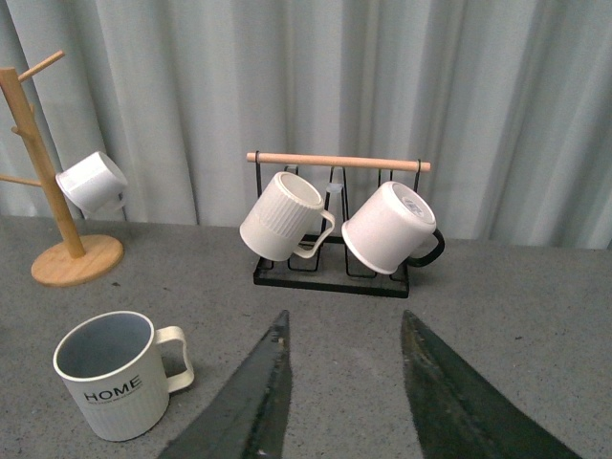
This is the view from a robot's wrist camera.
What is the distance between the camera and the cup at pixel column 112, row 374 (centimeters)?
I'd estimate 30.6 centimeters.
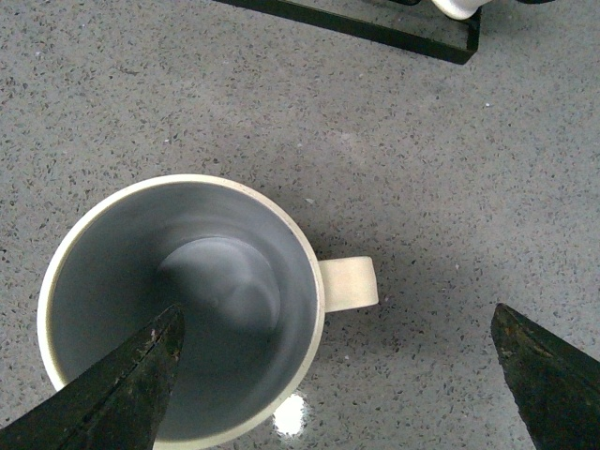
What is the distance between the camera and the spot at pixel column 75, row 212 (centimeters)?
I'd estimate 20.1 centimeters.
